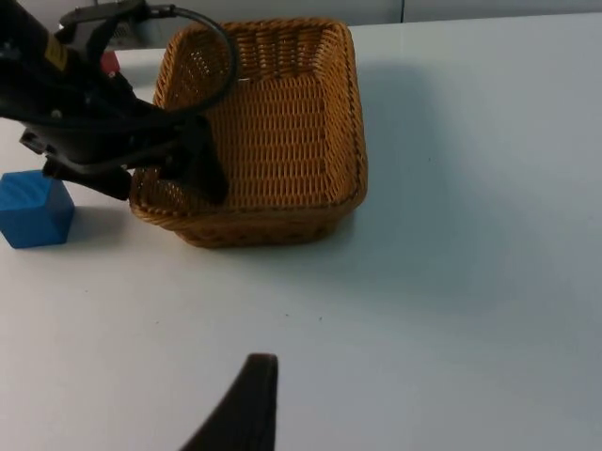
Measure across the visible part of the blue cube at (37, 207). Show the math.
True span: about 7.0 cm
Edges: (37, 170), (37, 246)
Apparent span = 246 - 170 = 76 px
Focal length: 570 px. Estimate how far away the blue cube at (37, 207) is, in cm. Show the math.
Depth = focal length * true span / apparent span = 570 * 7.0 / 76 = 52.5 cm
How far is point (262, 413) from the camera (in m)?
0.091
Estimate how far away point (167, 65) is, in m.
0.600
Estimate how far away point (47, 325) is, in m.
0.479
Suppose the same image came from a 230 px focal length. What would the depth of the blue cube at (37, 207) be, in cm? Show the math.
Depth = focal length * true span / apparent span = 230 * 7.0 / 76 = 21.2 cm
